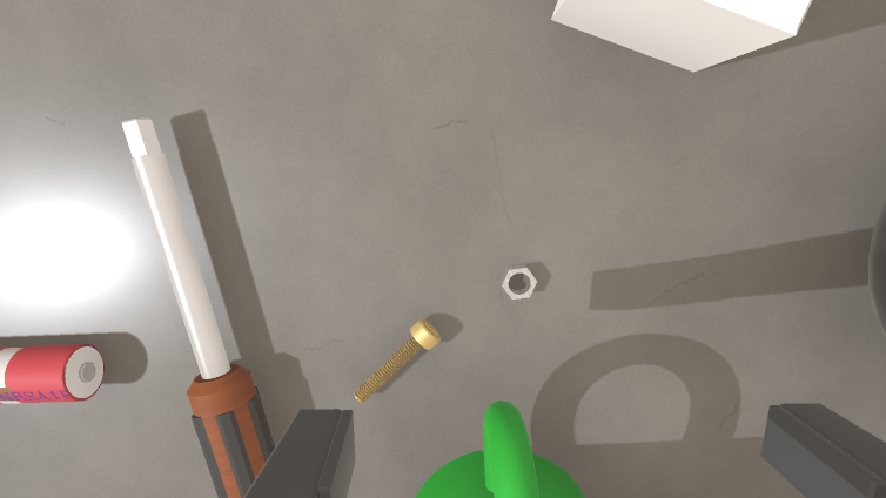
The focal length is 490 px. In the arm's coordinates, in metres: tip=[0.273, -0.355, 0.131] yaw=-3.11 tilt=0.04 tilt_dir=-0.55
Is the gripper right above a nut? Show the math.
Nut: pixel (518, 293)
Going straight down, the gripper lands at: (513, 322)
Offset right in the picture ≈ 0.000 m
Offset up in the picture ≈ 0.011 m
Picture right, in the arm's axes = (cos(yaw), sin(yaw)) = (cos(-3.11), sin(-3.11)) = (-1.000, -0.032)
Picture up, in the arm's axes = (-sin(yaw), cos(yaw)) = (0.032, -1.000)
Move = offset right × picture right + offset up × picture up = 0.000 × (-1.000, -0.032) + 0.011 × (0.032, -1.000) = (0.000, -0.011) m
New position = tip + move = (0.273, -0.355) + (0.000, -0.011) = (0.273, -0.366) m
Length of the move = √(0.000² + (-0.011)²) = 0.011 m
Lined up (within 0.02 m)? 0.011 < 0.02, so yes
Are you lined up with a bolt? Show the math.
Bolt: pixel (400, 358)
Going straight down, the gripper lands at: (513, 322)
Offset right in the picture ≈ -0.037 m
Offset up in the picture ≈ -0.011 m
Picture right, in the arm's axes = (cos(yaw), sin(yaw)) = (cos(-3.11), sin(-3.11)) = (-1.000, -0.032)
Picture up, in the arm's axes = (-sin(yaw), cos(yaw)) = (0.032, -1.000)
Move = offset right × picture right + offset up × picture up = -0.037 × (-1.000, -0.032) + (-0.011) × (0.032, -1.000) = (0.037, 0.012) m
New position = tip + move = (0.273, -0.355) + (0.037, 0.012) = (0.310, -0.343) m
Length of the move = √(0.037² + 0.012²) = 0.039 m
Lined up (within 0.02 m)? 0.039 ≥ 0.02, so no
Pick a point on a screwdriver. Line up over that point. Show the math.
Screwdriver: pixel (219, 383)
Going straight down, the gripper lands at: (513, 322)
Offset right in the picture ≈ -0.091 m
Offset up in the picture ≈ -0.014 m
Picture right, in the arm's axes = (cos(yaw), sin(yaw)) = (cos(-3.11), sin(-3.11)) = (-1.000, -0.032)
Picture up, in the arm's axes = (-sin(yaw), cos(yaw)) = (0.032, -1.000)
Move = offset right × picture right + offset up × picture up = -0.091 × (-1.000, -0.032) + (-0.014) × (0.032, -1.000) = (0.091, 0.017) m
New position = tip + move = (0.273, -0.355) + (0.091, 0.017) = (0.364, -0.338) m
Length of the move = √(0.091² + 0.017²) = 0.093 m
Lined up before moving (within 0.02 m)? 0.093 ≥ 0.02, so no
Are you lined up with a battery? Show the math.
Battery: pixel (17, 374)
Going straight down, the gripper lands at: (513, 322)
Offset right in the picture ≈ -0.153 m
Offset up in the picture ≈ -0.011 m
Picture right, in the arm's axes = (cos(yaw), sin(yaw)) = (cos(-3.11), sin(-3.11)) = (-1.000, -0.032)
Picture up, in the arm's axes = (-sin(yaw), cos(yaw)) = (0.032, -1.000)
Move = offset right × picture right + offset up × picture up = -0.153 × (-1.000, -0.032) + (-0.011) × (0.032, -1.000) = (0.153, 0.016) m
New position = tip + move = (0.273, -0.355) + (0.153, 0.016) = (0.426, -0.339) m
Length of the move = √(0.153² + 0.016²) = 0.154 m
Lined up (within 0.02 m)? 0.154 ≥ 0.02, so no
